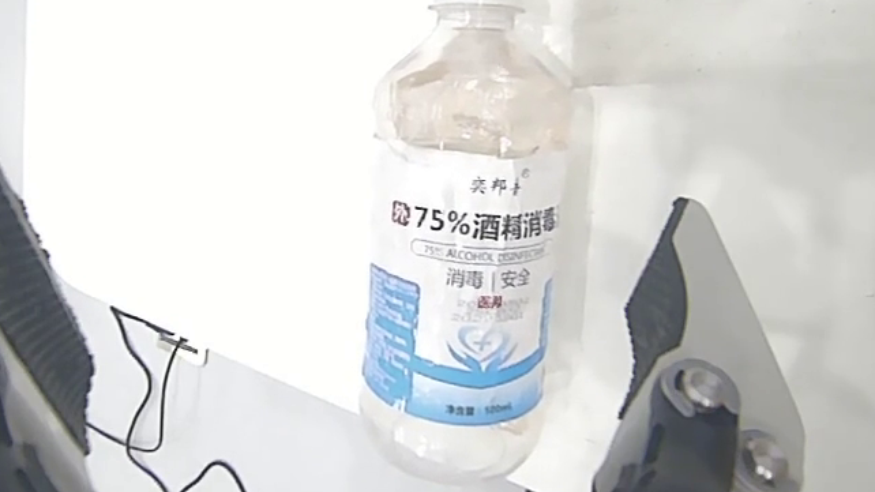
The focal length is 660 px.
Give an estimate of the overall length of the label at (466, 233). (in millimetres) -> ~89 mm
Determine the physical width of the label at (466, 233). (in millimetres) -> ~60 mm
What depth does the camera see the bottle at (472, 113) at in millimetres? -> ~197 mm
